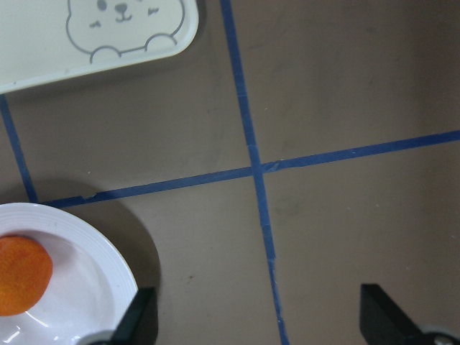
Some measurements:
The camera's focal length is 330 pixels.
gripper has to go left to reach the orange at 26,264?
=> Yes.
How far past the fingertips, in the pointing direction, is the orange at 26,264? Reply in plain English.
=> The along-axis distance from the fingertips to the orange at 26,264 works out to 6.4 inches.
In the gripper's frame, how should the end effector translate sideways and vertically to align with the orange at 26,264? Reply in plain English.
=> The alignment correction needed for the orange at 26,264 in the tool frame is 8.5 inches left and 2.0 inches down.
